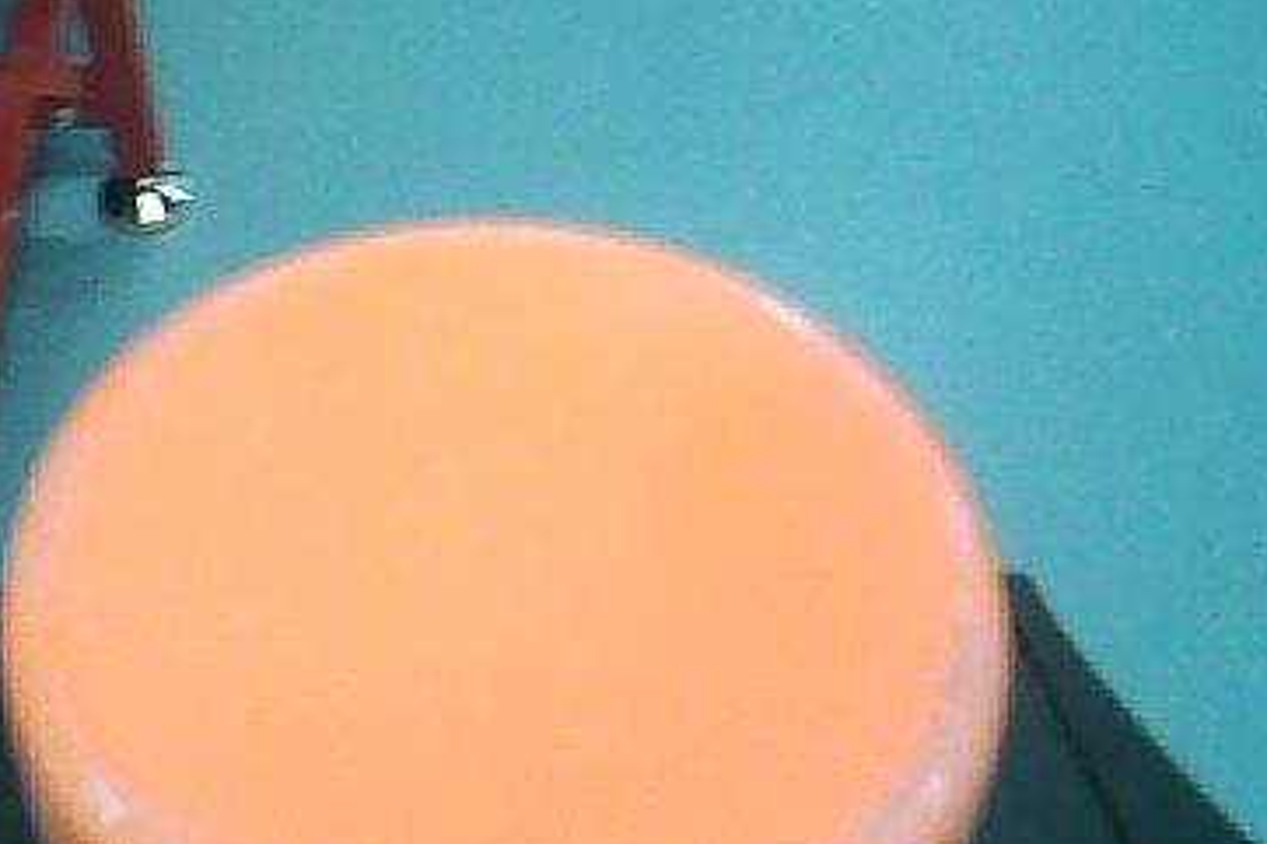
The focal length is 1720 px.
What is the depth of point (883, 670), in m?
0.09
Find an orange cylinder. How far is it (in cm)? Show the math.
Pixel: (509, 642)
Edge pixels: (5, 668), (1006, 668)
Size in the image = 1006 - 5 = 1001 px
Real size ≈ 5.1 cm
Depth = focal length * real size / size in the image = 1720 * 5.1 / 1001 = 8.8 cm
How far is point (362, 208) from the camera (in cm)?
147.7
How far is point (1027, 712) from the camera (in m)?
0.10
